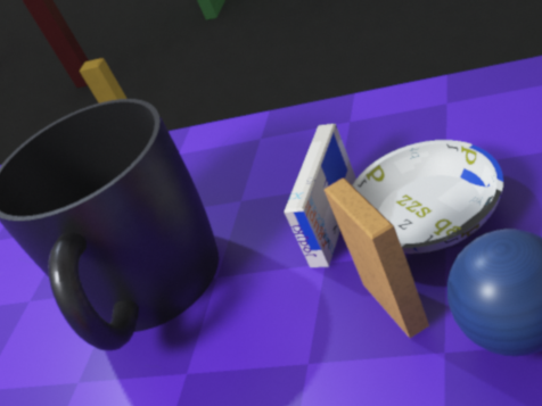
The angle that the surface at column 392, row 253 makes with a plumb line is 0 deg.
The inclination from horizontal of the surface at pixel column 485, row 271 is 24 deg.
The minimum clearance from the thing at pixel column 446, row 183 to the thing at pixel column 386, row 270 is 0.3cm.
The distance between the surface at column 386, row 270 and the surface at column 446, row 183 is 8.4cm.
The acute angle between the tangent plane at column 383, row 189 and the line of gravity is 45 deg.
